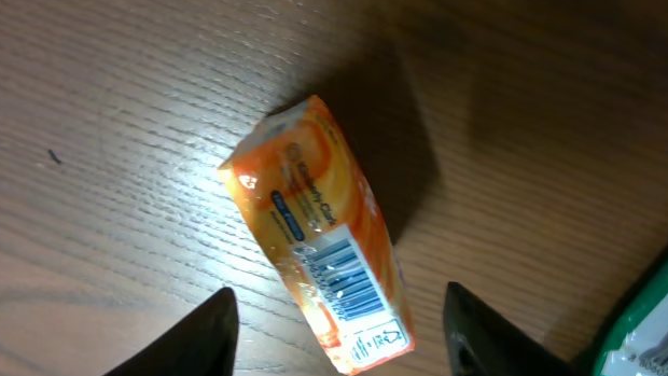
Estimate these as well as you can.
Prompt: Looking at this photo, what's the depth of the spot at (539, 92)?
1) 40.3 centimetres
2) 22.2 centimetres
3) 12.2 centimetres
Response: 3)

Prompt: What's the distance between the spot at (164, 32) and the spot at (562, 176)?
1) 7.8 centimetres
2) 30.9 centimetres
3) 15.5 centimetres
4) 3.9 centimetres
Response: 3)

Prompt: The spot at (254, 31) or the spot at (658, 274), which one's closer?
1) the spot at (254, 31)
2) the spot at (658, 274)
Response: 1)

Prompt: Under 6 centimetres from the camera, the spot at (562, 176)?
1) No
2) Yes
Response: 1)

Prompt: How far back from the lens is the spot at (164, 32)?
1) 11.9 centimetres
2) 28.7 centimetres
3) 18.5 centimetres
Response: 1)

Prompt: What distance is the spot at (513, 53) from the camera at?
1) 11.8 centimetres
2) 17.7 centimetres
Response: 1)

